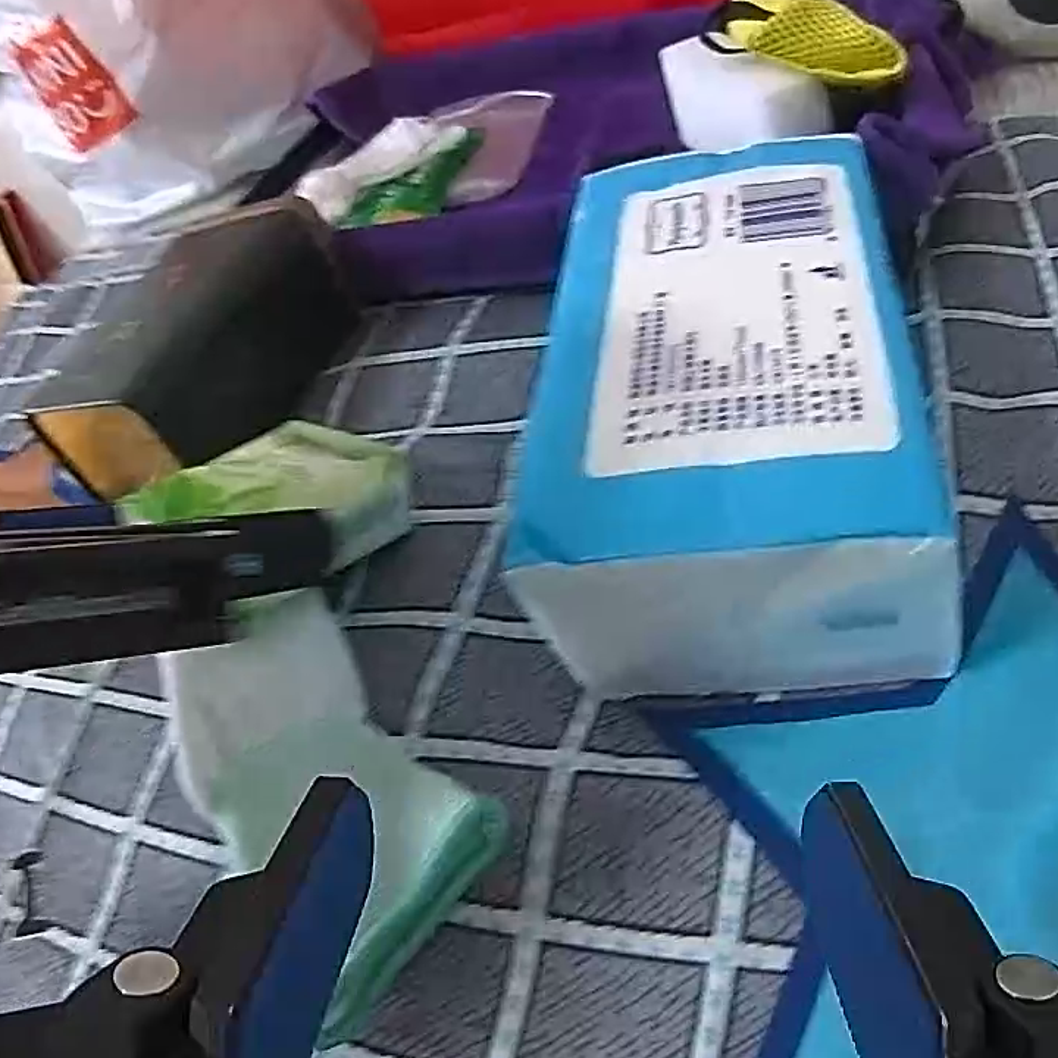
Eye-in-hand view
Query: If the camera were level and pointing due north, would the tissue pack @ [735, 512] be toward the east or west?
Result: East.
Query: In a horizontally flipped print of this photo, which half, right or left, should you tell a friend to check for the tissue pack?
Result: Left.
